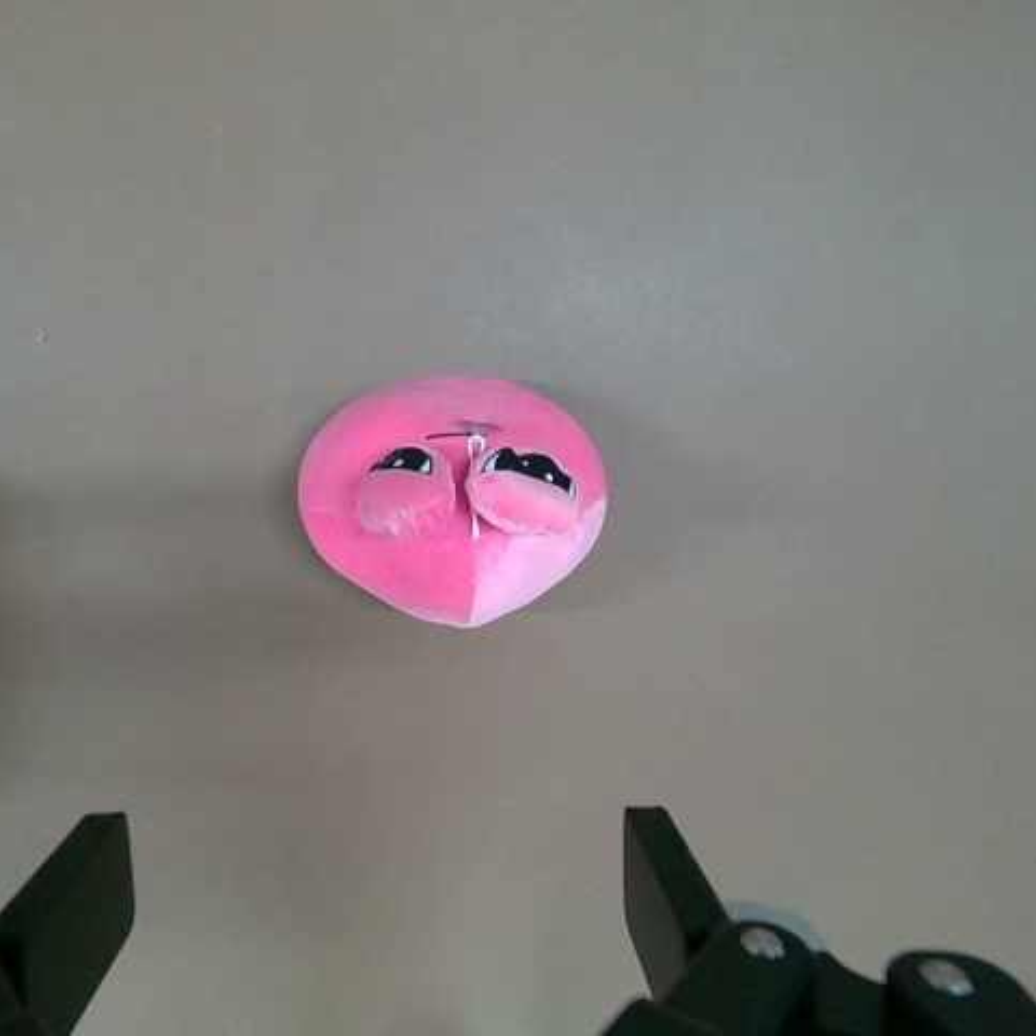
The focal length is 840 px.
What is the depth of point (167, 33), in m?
0.546
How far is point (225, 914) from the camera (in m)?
0.659
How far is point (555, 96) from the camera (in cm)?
54.6
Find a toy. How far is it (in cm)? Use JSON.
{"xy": [452, 495], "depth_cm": 41.2}
